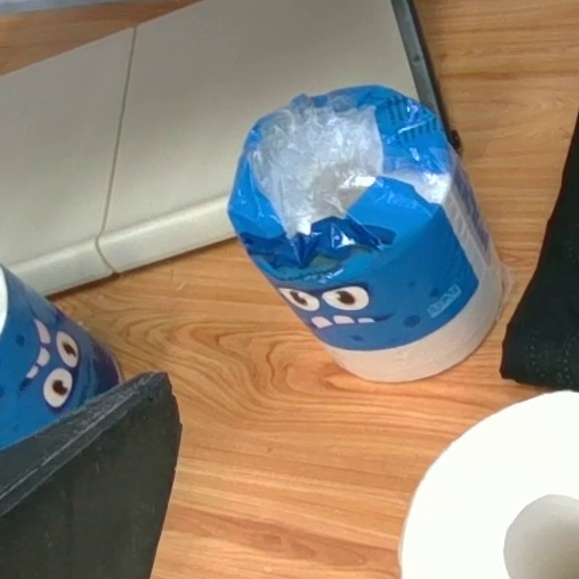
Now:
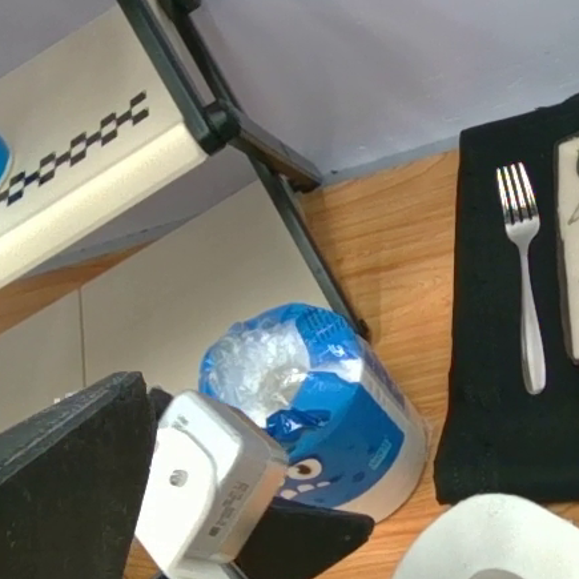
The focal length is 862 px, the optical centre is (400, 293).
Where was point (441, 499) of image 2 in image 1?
[506, 372]
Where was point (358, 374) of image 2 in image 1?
[441, 194]
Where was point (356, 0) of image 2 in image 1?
out of view
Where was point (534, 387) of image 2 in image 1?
out of view
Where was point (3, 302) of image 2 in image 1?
[53, 28]
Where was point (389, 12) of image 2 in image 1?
out of view
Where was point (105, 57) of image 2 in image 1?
out of view
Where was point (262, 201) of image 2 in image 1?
out of view
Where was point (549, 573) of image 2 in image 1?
out of view
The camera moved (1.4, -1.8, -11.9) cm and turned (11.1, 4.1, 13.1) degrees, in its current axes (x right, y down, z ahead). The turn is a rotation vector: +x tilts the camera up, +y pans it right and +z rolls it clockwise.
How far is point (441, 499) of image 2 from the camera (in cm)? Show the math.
Same point in image 1: (506, 372)
Lens distortion: small
With the camera's turn undone = (506, 372) rotated by (-11.1, -4.1, -13.1) degrees = (482, 523)
Parallax in x = 482 - 441 = 41 px
Pixels from centre = 482 - 400 = 82 px
Depth = (focal length * move right - pixels from centre * move ahead) / parallax = (862 * 1.4 - 82 * (-11.9)) / 41 = (1206.8 - (-975.8)) / 41 = 2182.6 / 41 = 53.2 cm
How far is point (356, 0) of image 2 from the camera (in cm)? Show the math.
Same point in image 1: out of view, so can't triangulate
Depth ≈ 68.0 cm
